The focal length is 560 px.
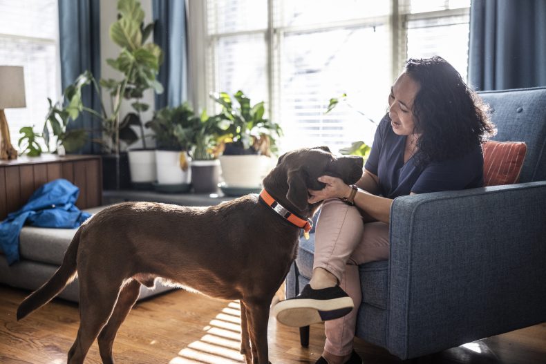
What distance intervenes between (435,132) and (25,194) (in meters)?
2.52

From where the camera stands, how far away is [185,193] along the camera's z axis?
157 inches

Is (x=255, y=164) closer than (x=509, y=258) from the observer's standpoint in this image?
No

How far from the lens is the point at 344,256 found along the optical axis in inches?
72.5

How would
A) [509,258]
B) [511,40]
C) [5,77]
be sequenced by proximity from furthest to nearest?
1. [5,77]
2. [511,40]
3. [509,258]

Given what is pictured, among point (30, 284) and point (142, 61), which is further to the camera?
point (142, 61)

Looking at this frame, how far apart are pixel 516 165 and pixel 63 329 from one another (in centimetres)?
203

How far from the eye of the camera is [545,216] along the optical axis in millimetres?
1987

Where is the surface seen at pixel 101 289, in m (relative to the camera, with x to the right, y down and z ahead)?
(-0.52, 0.32, 1.68)

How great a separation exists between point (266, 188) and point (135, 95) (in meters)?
2.61

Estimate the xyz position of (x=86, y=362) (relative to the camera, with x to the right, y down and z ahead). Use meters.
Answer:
(-0.71, 0.69, 2.13)

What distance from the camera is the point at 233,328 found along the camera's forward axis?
2.51 m

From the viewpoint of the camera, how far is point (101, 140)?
4258 millimetres

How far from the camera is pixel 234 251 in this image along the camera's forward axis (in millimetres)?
1692

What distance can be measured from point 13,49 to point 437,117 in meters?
3.45

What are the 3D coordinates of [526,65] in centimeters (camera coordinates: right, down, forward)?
(127, -59, 280)

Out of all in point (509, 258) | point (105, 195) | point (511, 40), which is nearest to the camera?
point (509, 258)

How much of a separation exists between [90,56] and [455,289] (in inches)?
145

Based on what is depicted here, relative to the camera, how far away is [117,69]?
13.1 feet

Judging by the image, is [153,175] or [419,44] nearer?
[419,44]

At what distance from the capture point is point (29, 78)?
429 cm

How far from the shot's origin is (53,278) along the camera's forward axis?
5.81ft

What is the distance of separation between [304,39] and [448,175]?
7.21 feet
